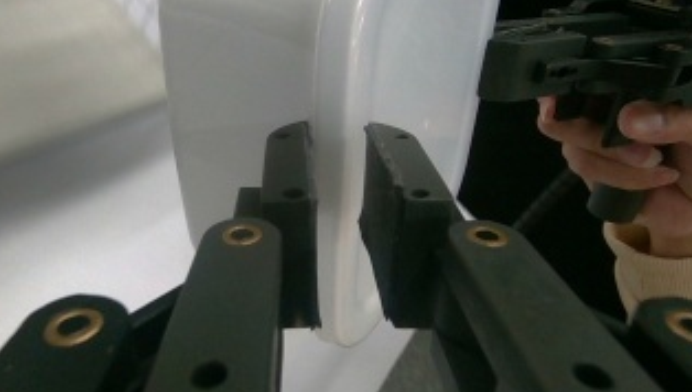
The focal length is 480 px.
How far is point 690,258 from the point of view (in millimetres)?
287

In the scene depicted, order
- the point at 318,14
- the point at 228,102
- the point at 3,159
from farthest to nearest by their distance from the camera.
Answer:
the point at 3,159, the point at 228,102, the point at 318,14

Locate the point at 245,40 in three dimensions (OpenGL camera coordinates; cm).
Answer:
(-2.8, 4.4, -13.1)

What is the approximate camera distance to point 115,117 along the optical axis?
14.13 inches

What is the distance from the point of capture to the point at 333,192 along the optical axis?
0.440 ft

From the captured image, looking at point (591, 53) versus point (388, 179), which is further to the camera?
point (591, 53)

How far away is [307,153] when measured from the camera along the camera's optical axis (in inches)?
3.98

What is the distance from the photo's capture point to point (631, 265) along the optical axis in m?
0.32

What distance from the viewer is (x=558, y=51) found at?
19.7 centimetres

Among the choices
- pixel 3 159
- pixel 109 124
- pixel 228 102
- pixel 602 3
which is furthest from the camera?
pixel 109 124

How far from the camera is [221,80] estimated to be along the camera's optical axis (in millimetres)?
143

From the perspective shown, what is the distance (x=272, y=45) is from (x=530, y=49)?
0.12 metres

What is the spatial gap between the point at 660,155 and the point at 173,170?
0.32 meters

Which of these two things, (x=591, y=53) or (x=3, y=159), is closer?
(x=591, y=53)

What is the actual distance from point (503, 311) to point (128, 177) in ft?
1.14

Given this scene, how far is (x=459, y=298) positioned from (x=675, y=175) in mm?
233

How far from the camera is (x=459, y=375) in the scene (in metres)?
0.08

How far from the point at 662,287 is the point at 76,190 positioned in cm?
38.7

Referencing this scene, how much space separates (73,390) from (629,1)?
0.28 meters

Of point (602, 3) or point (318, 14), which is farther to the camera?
point (602, 3)

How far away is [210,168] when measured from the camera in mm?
167

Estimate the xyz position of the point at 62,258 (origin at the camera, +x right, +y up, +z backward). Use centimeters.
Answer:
(-18.1, -4.0, -29.2)

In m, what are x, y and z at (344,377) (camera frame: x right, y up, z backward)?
(-0.002, -0.140, -0.376)
